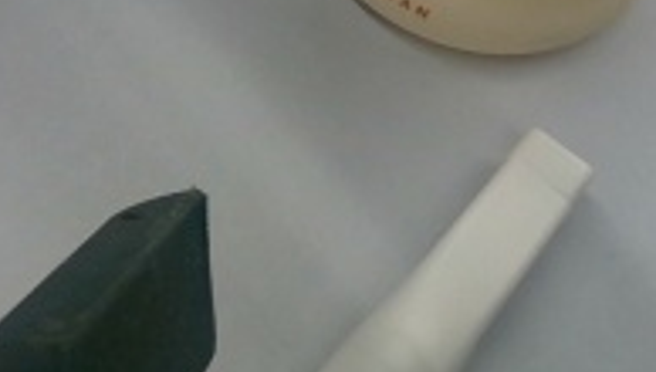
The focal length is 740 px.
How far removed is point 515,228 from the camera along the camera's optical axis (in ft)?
0.525

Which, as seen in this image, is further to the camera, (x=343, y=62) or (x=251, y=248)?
(x=343, y=62)

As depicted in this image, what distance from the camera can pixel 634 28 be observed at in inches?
8.37

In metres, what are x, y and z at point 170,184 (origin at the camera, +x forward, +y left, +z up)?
(0.182, 0.037, 0.000)

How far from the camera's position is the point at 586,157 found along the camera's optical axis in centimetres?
19.2

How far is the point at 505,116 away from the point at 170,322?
13.3cm

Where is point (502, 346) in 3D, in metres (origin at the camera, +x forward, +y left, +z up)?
(0.169, -0.041, -0.038)

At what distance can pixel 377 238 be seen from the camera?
179mm

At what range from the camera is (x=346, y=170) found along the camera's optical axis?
18.6cm

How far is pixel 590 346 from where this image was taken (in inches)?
6.69

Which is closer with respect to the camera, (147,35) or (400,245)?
(400,245)

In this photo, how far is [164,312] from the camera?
8.4cm

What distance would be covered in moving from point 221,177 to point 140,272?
10.6 cm

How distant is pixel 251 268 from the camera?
174mm

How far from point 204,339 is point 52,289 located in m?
0.026

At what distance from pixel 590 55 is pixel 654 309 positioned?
7.6 centimetres

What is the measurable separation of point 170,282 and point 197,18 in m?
0.131

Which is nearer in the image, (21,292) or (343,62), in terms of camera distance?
(21,292)

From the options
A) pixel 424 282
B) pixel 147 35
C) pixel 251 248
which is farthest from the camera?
pixel 147 35

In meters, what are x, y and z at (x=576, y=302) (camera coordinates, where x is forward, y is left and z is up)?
(0.175, -0.061, -0.029)

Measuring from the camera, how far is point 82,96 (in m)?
0.191

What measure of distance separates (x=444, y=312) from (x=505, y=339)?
0.028 metres

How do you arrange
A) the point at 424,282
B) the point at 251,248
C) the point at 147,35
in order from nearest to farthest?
the point at 424,282, the point at 251,248, the point at 147,35
